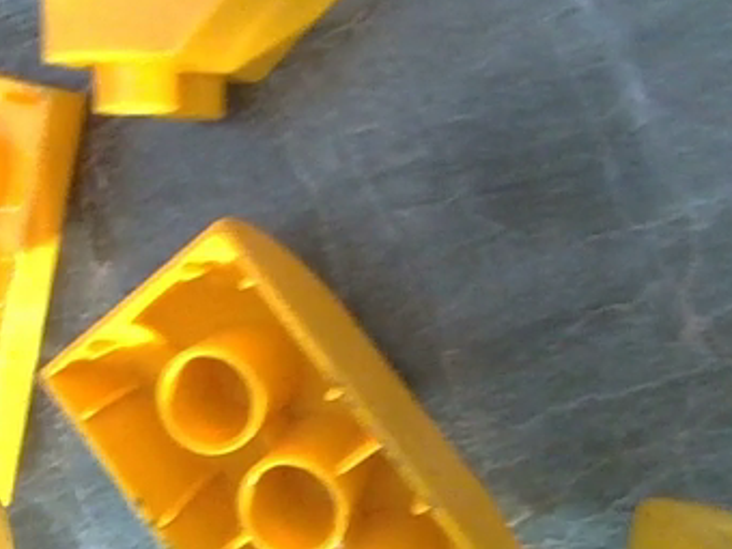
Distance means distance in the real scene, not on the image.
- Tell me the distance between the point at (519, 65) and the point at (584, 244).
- 2.5 cm
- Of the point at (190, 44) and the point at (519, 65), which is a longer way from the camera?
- the point at (519, 65)
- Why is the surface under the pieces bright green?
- It isn't green; it's dark grey.
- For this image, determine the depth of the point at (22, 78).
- 12.3 cm
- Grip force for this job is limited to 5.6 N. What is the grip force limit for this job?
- The grip force limit is 5.6 N.
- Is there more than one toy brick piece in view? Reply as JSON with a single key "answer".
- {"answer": "yes"}
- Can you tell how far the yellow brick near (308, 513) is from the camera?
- 10.4 cm
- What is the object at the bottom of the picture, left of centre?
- An upturned yellow toy brick
